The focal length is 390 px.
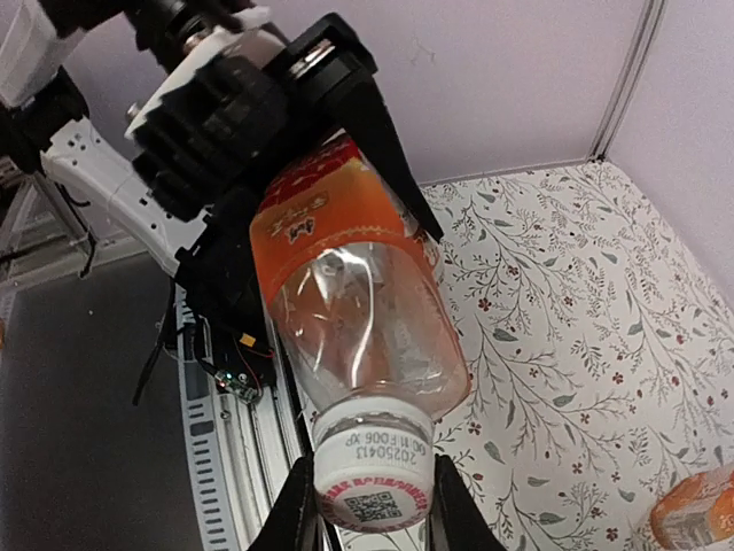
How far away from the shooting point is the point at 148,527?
0.312 m

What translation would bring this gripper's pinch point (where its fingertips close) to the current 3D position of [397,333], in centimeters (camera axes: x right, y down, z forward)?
(0.7, -3.5, 1.7)

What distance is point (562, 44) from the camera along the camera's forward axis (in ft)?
1.706

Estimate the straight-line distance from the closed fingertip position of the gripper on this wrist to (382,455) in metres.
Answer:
0.023

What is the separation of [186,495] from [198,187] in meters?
0.397

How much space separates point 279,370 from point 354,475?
1.240 feet

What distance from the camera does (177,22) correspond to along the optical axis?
137mm

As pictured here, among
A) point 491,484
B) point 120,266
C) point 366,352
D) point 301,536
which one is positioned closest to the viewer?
point 301,536

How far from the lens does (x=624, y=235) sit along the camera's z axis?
56.8 centimetres

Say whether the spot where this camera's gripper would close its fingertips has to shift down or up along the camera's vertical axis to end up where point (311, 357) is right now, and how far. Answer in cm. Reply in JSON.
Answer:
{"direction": "up", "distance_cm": 2.9}

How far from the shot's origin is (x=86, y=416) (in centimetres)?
38.0

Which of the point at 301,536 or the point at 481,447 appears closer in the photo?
the point at 301,536

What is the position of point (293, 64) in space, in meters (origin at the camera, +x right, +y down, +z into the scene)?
(-0.029, -0.079, 0.132)

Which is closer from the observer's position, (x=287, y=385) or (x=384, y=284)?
(x=384, y=284)

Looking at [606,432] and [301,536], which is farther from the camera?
[606,432]

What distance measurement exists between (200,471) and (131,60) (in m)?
0.486

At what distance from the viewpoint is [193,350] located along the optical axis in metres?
0.443

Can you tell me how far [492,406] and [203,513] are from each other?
1.101 feet

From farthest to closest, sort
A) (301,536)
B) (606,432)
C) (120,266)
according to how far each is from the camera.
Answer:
(120,266), (606,432), (301,536)

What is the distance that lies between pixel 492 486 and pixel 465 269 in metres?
0.284

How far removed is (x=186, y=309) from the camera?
0.479m

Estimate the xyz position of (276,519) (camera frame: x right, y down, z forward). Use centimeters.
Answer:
(-1.8, 4.8, 6.4)

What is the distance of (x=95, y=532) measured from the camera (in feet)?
0.976

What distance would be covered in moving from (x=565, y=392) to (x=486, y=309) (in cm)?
14.7

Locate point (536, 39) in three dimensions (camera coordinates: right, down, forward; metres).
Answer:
(0.267, -0.373, 0.507)

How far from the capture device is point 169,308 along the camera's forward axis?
475 millimetres

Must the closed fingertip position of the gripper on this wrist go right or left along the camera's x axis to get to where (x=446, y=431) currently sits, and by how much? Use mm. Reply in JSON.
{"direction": "right", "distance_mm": 82}
